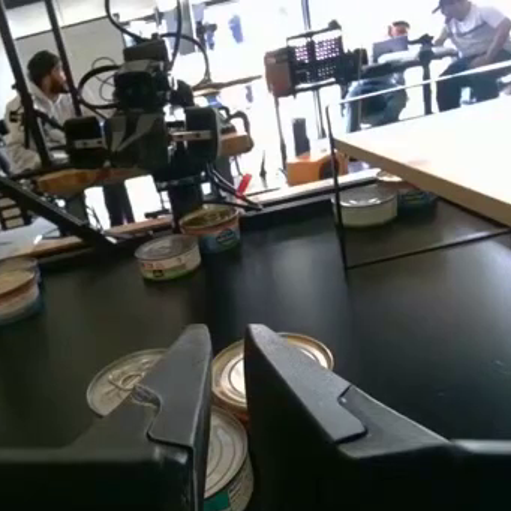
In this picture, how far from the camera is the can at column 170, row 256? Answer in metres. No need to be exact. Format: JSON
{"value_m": 0.64}
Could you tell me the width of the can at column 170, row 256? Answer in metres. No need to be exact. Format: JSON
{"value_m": 0.08}
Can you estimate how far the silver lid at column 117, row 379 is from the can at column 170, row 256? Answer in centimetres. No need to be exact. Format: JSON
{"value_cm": 27}
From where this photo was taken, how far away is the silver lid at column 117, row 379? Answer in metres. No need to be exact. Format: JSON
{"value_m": 0.39}
